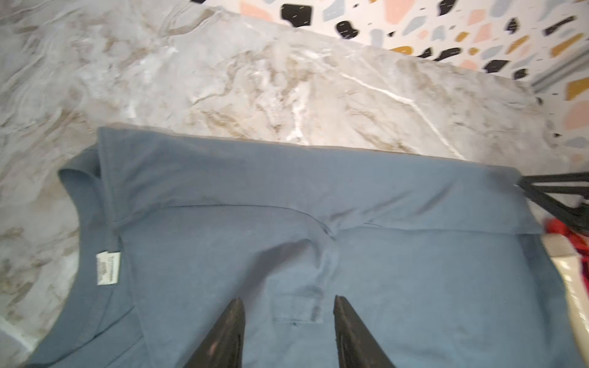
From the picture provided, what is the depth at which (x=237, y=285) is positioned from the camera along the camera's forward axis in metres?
0.217

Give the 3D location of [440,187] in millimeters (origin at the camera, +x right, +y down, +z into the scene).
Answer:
(244, -8, 336)

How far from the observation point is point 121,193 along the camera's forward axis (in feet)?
0.700

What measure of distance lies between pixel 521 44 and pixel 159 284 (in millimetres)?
774

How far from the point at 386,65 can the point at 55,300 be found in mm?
536

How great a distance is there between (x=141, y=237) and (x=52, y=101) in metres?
0.170

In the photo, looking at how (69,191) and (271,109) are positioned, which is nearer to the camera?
(69,191)

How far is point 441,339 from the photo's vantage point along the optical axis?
262mm

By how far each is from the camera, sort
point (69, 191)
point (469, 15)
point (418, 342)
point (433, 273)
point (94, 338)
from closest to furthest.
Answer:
point (94, 338), point (69, 191), point (418, 342), point (433, 273), point (469, 15)

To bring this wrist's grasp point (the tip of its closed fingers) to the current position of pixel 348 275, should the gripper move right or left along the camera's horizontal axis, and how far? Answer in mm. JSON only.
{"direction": "right", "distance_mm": 70}

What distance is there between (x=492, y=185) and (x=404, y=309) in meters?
0.289

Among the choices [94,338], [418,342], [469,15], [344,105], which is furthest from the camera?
[469,15]

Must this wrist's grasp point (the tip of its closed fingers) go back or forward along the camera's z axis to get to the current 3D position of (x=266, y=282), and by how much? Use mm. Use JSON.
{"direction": "forward", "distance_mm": 132}

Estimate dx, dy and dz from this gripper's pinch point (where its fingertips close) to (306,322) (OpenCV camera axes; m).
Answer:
(0.017, 0.081, 0.131)

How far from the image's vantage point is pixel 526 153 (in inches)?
17.02

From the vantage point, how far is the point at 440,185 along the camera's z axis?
337 millimetres

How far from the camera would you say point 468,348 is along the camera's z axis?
269mm

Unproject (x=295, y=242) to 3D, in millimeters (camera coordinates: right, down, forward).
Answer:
(6, 56, 247)

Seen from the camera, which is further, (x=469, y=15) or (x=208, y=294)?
(x=469, y=15)

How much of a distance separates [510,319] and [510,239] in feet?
0.395

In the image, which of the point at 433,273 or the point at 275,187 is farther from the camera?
the point at 433,273

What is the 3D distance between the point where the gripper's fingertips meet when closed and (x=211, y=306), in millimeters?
148

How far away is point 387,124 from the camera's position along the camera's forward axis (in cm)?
34.5

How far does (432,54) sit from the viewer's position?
1.484ft

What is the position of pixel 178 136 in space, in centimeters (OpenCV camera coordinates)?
(-13.4, -6.3, 24.6)

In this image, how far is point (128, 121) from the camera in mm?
235

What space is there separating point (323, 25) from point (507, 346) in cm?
54.9
